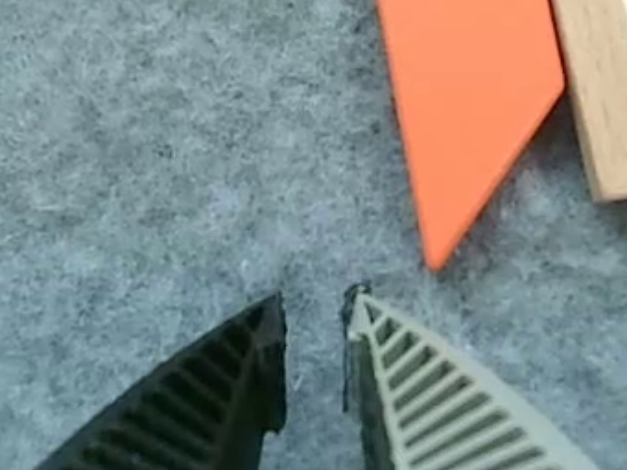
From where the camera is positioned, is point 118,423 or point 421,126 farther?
point 421,126

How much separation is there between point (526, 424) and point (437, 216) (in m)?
0.038

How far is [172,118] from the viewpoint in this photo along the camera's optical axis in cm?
14.3

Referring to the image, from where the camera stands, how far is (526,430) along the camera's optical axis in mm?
96

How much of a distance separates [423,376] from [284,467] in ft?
0.134

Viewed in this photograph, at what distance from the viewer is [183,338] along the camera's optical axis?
14.1cm

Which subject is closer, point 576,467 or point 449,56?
point 576,467

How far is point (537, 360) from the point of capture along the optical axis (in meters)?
0.130

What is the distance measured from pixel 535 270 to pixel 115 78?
0.256 feet

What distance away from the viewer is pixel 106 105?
0.145 m

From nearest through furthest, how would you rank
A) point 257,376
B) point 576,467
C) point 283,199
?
point 576,467 → point 257,376 → point 283,199

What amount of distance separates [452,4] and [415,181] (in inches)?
1.09

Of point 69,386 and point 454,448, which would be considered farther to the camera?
point 69,386

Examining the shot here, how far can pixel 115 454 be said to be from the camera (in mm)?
96

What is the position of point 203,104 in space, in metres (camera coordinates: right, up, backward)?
(-0.019, 0.022, -0.142)

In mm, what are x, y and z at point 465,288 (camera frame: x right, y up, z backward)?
(24, -9, -133)

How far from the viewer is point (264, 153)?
0.458ft

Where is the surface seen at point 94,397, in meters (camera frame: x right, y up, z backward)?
(-0.037, -0.027, -0.144)

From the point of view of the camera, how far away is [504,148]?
12.3 centimetres

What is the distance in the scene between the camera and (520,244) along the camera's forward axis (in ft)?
0.428

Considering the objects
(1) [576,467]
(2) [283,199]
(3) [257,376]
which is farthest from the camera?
(2) [283,199]

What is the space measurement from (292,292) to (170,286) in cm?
2.1

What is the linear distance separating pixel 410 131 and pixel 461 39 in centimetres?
1.6
